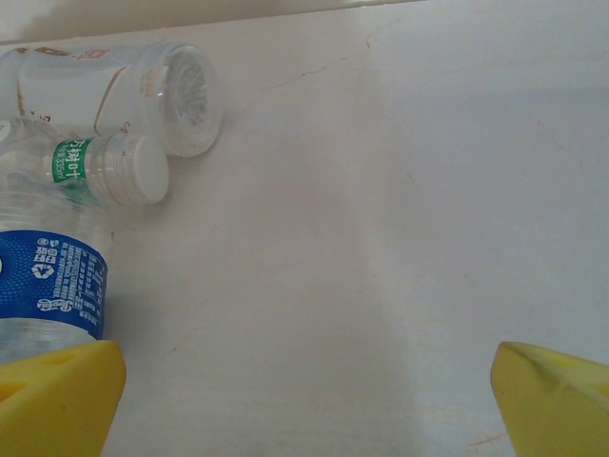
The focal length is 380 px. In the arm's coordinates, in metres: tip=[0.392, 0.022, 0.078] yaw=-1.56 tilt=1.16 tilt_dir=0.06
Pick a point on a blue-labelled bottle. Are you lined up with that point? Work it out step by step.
Blue-labelled bottle: pixel (52, 276)
Where the gripper would land if lowered vertically: (328, 421)
Error right in the image ≈ -0.102 m
Error up in the image ≈ 0.043 m
Image right, in the arm's axes = (cos(yaw), sin(yaw)) = (cos(-1.56), sin(-1.56)) = (0.011, -1.000)
Image up, in the arm's axes = (-sin(yaw), cos(yaw)) = (1.000, 0.011)
Move = error right × image right + error up × image up = -0.102 × (0.011, -1.000) + 0.043 × (1.000, 0.011) = (0.042, 0.102) m
Target = tip + move = (0.392, 0.022) + (0.042, 0.102) = (0.434, 0.124) m
Distance to move = √(0.042² + 0.102²) = 0.110 m
Lined up (within 0.02 m)? 0.110 ≥ 0.02, so no
